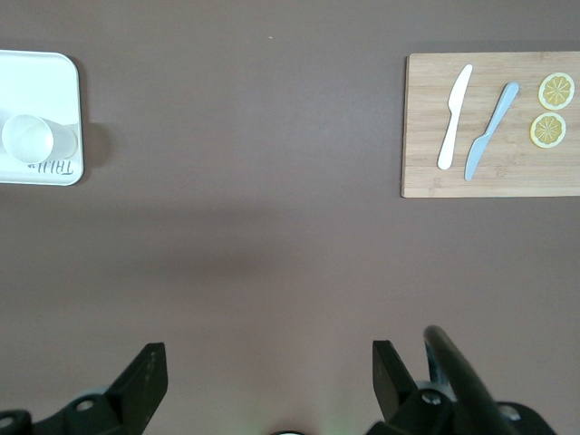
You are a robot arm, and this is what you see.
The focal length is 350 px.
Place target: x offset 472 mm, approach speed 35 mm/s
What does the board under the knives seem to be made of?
The board seems to be made of light-coloured wood.
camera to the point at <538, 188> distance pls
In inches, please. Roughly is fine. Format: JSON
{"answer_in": 24}
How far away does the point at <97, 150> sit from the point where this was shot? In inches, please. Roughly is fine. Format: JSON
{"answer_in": 24}
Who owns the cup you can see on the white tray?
I can't tell from the photo who owns the cup.
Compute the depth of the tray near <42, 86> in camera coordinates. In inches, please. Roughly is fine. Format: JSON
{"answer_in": 23}
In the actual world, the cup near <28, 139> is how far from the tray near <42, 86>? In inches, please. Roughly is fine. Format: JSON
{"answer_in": 4}
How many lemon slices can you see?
Two
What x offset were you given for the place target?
The x offset for the place target is 472 mm.
